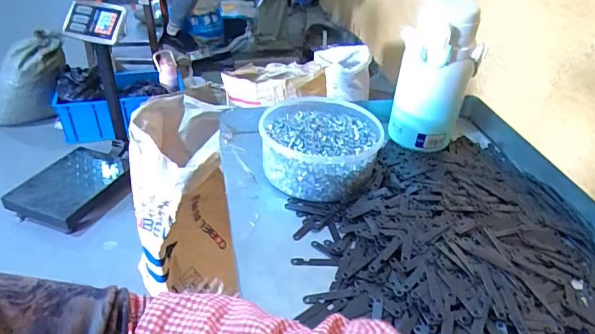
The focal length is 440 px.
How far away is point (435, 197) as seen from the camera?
19.70 inches

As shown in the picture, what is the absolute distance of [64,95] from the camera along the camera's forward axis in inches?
77.90

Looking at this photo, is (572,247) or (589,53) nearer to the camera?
(572,247)

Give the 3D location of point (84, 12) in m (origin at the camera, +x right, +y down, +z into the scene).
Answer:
(-0.720, -0.522, 1.469)

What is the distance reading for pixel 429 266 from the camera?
0.407 metres

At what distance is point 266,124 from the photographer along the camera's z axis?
544mm

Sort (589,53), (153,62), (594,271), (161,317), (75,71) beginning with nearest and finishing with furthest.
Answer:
(161,317) < (594,271) < (589,53) < (75,71) < (153,62)

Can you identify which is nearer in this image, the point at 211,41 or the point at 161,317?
the point at 161,317

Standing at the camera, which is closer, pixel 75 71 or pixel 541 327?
pixel 541 327

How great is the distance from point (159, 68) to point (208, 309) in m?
2.131

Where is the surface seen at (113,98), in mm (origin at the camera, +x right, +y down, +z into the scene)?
(-794, -297, 1880)

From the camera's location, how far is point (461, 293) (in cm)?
38.2

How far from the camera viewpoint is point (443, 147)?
2.022 ft

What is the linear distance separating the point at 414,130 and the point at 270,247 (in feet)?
0.906

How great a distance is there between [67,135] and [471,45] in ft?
6.422

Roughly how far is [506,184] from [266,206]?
0.303m

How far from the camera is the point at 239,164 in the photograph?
0.571 m

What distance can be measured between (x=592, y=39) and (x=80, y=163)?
188.2cm

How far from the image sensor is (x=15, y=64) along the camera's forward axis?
191.6 cm

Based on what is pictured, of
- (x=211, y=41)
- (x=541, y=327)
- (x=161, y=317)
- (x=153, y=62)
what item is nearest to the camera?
(x=161, y=317)

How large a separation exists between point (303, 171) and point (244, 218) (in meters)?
0.085

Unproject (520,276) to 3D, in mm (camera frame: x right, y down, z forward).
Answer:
(210, 104, 410)

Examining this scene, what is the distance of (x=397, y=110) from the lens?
0.625 meters
